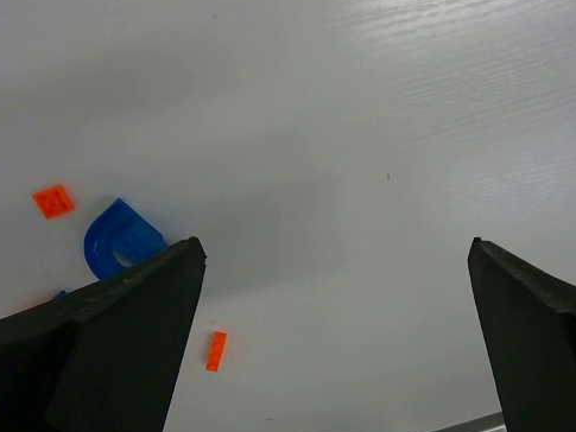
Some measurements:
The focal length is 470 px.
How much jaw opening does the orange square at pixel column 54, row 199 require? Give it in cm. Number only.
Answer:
2.0
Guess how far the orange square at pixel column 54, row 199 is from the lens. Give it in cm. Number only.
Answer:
26.1
